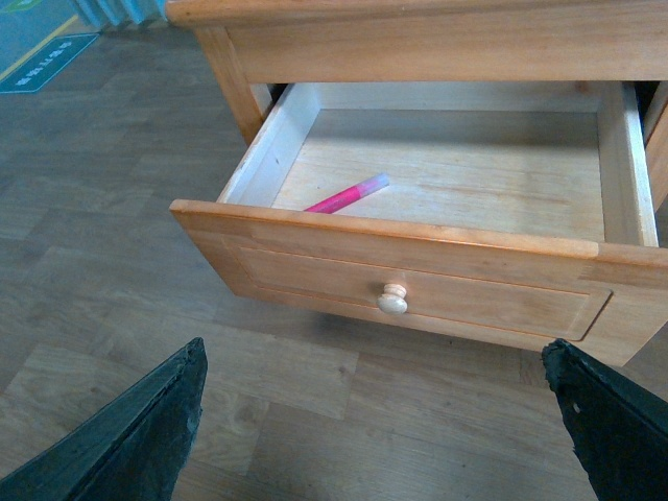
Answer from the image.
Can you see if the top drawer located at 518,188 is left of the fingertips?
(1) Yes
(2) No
(2)
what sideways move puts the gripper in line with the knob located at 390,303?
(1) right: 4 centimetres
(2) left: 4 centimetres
(1)
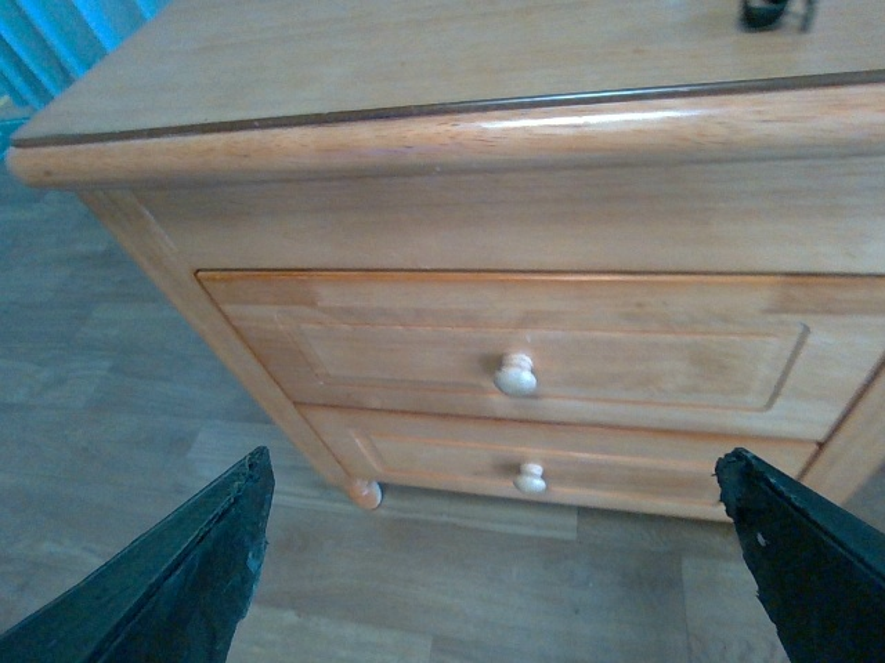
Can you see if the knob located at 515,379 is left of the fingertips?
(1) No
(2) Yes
(1)
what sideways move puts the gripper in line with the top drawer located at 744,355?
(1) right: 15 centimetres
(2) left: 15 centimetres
(1)
